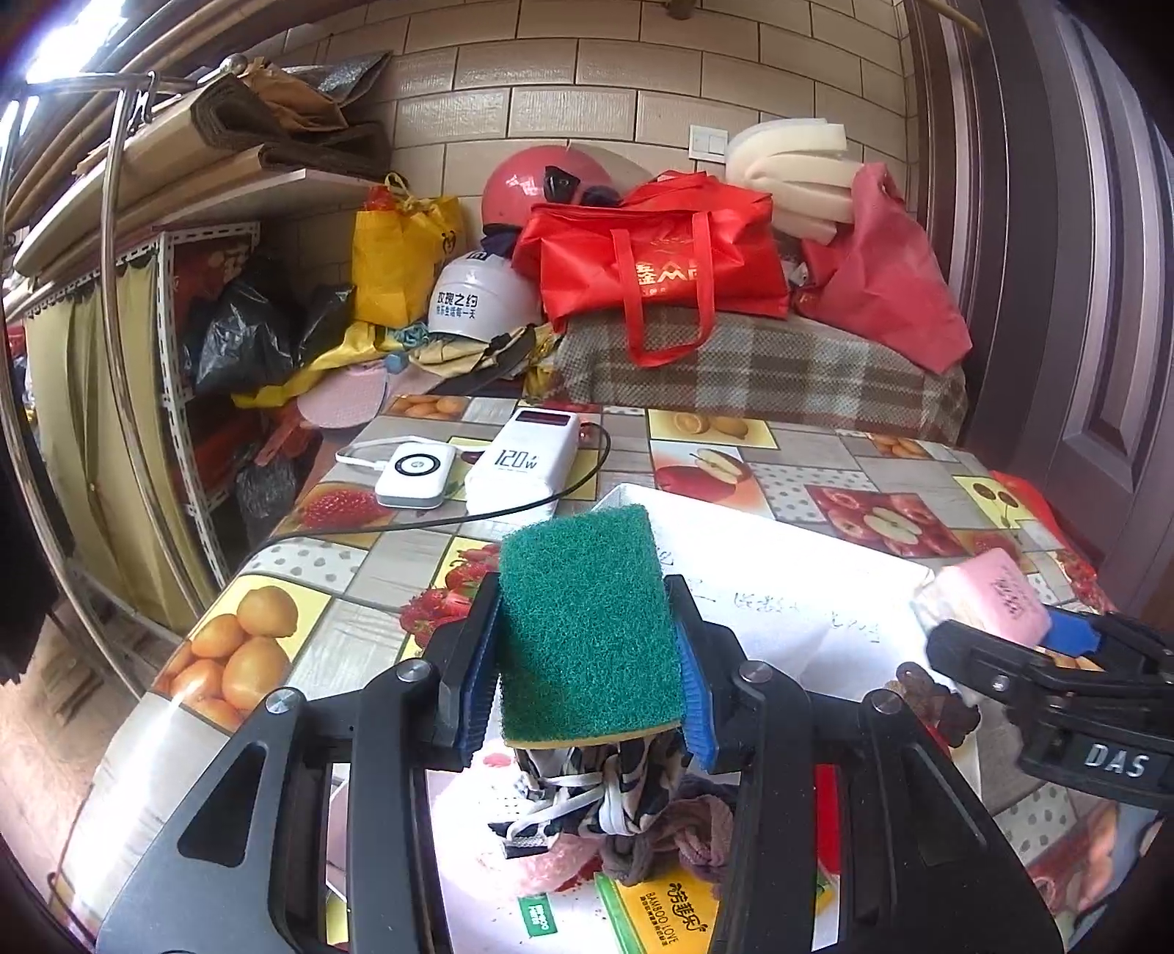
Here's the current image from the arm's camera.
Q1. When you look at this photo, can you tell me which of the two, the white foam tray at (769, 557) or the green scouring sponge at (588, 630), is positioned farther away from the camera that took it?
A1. the white foam tray

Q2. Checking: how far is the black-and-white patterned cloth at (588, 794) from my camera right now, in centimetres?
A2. around 9.7 centimetres

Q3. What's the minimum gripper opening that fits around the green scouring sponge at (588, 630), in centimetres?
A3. around 3.8 centimetres

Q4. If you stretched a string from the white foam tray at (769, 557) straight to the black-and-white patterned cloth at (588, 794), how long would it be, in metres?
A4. around 0.234 metres

